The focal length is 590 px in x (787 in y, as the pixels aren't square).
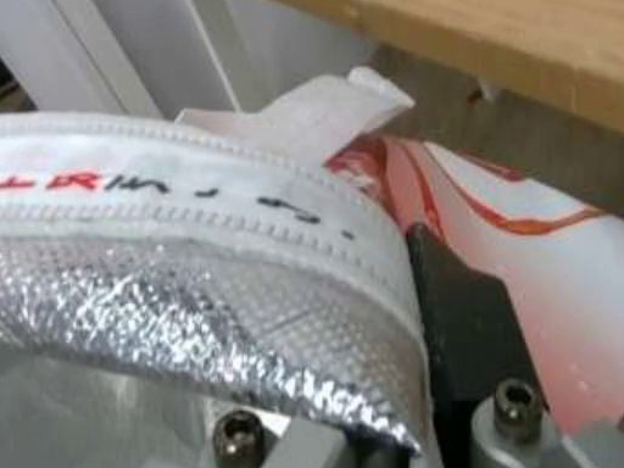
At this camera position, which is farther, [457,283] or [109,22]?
[109,22]

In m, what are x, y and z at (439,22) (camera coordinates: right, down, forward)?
(0.061, -0.075, 0.279)

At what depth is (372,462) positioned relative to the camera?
0.09 metres

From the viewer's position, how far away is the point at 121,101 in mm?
1369

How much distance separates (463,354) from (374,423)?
23 millimetres

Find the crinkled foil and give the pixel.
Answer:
(131,321)

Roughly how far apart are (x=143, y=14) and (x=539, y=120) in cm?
90.9

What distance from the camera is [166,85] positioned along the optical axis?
1.49 meters

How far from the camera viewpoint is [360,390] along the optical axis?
0.298ft

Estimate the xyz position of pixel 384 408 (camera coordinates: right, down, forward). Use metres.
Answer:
(0.011, 0.020, 0.090)

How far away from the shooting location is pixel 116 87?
1.36 m

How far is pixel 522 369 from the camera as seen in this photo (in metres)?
0.10

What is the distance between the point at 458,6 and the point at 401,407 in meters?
0.22

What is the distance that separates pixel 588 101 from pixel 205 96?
1.37 meters

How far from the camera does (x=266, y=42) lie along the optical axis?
1520 mm

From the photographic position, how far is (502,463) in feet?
0.28
